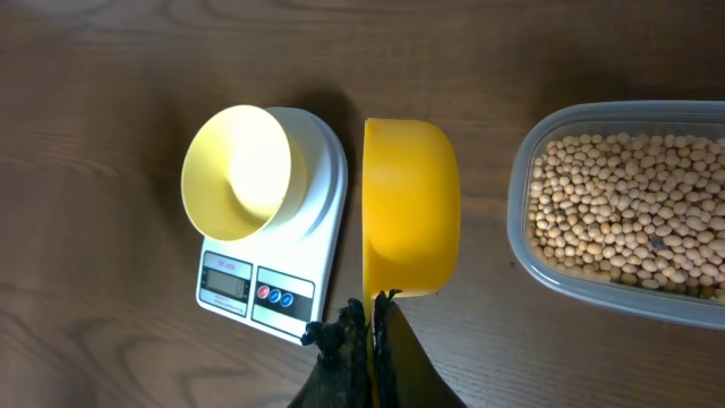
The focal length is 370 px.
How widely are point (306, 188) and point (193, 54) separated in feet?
0.953

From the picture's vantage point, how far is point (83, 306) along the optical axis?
1.610ft

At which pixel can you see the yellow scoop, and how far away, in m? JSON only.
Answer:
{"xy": [410, 204], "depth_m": 0.101}

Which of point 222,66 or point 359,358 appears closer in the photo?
point 359,358

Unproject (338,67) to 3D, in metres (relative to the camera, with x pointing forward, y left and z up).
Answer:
(0.385, 0.022, 0.141)

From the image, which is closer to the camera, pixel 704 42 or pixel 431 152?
pixel 431 152

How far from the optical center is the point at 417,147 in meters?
0.107

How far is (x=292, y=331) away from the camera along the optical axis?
34.2cm

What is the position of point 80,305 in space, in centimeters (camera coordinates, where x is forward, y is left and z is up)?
(49.3, 37.7, -14.0)

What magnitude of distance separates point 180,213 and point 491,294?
36.1cm

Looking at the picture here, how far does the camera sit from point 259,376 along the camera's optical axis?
1.204 feet

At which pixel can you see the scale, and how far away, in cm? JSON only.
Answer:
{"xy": [323, 215], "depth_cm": 33.6}

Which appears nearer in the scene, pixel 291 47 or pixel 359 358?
pixel 359 358

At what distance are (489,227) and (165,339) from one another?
0.380 meters

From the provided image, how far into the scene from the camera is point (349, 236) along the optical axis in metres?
0.351

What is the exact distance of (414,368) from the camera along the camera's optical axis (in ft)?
0.210

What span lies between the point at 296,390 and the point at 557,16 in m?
0.408

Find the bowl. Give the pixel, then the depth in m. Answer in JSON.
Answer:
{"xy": [236, 173], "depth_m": 0.360}

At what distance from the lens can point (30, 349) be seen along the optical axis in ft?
1.715

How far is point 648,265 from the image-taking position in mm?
208

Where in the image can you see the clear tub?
(523, 243)
